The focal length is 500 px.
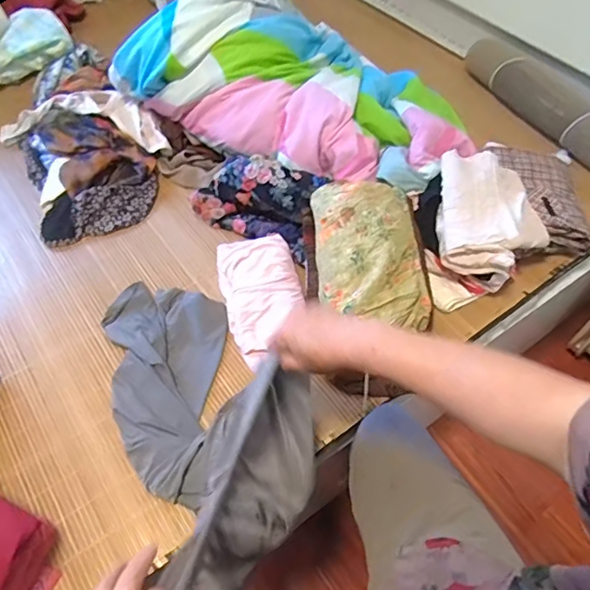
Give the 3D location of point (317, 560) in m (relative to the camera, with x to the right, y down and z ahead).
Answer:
(0.044, 0.522, 0.982)

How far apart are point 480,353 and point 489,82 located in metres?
1.043

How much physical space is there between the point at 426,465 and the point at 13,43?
1.281m

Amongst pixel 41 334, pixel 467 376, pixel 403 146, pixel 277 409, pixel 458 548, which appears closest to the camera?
pixel 467 376

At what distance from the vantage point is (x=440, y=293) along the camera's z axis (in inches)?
33.81

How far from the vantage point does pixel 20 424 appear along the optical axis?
0.710m

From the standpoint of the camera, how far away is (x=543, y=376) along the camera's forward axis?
0.392 m

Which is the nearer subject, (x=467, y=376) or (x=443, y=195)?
(x=467, y=376)

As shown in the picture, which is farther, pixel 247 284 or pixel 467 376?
pixel 247 284

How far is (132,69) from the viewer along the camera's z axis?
0.927 metres

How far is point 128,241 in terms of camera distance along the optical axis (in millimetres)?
926

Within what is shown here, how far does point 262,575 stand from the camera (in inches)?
37.96

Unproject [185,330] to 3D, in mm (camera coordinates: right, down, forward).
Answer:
(-178, 58, 806)

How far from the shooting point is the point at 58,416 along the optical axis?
0.722m

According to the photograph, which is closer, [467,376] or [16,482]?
[467,376]

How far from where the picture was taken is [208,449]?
676 mm

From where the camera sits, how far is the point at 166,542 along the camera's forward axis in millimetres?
635

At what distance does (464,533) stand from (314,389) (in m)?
0.285

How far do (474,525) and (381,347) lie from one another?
248 millimetres

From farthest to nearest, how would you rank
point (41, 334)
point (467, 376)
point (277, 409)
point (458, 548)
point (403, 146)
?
point (403, 146), point (41, 334), point (277, 409), point (458, 548), point (467, 376)

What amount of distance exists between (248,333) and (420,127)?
0.485m

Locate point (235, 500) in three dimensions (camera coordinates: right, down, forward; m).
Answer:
(-0.061, 0.213, 0.516)

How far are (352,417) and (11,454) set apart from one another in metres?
0.480
